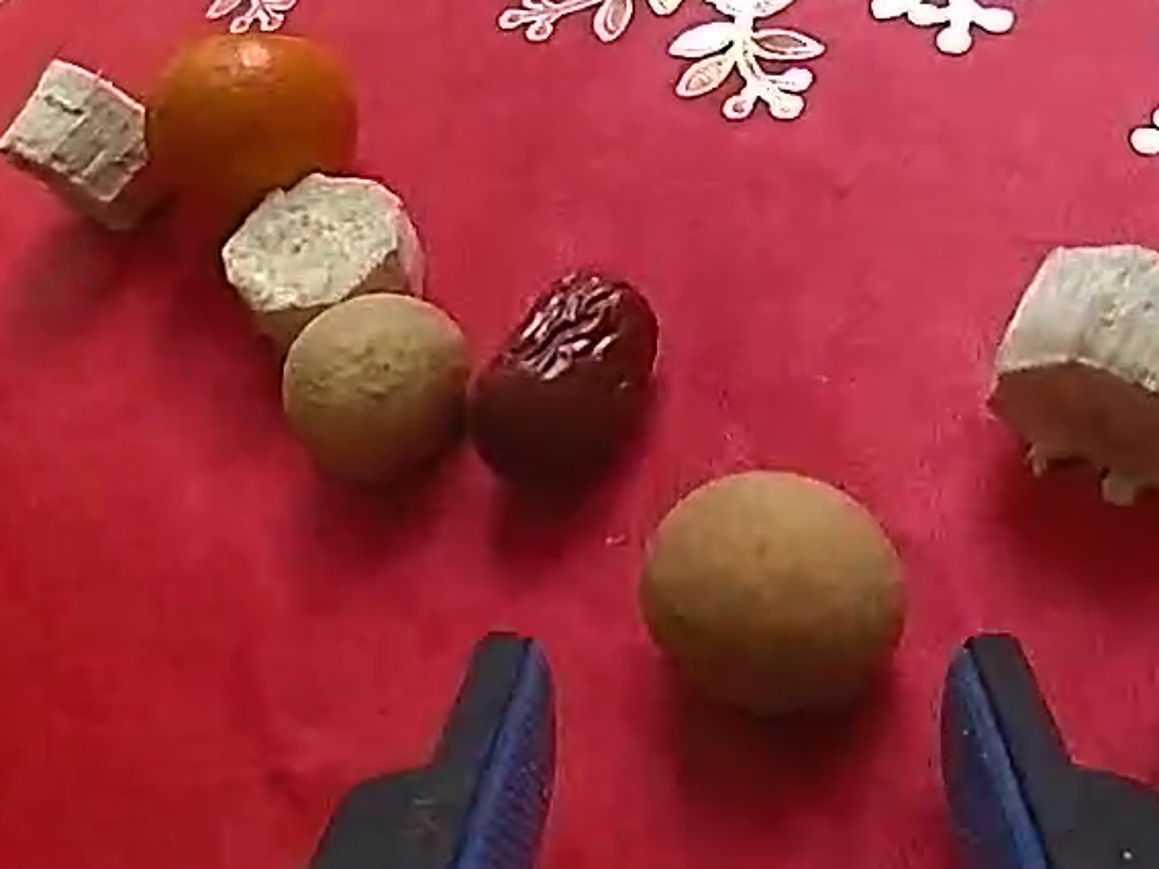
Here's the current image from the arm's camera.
To put the small orange at 245,117 where the tan round fruit at 768,596 is, should it go right or left in the photo?
[a] right
[b] left
[a]
Is the tan round fruit at 768,596 too wide to grasp if the fingers open to 5 cm?
[a] Yes
[b] No
[b]
Considering only the image's vertical axis, to reach the small orange at 245,117, which way does the tan round fruit at 768,596 need to move?
[a] up
[b] down
[a]
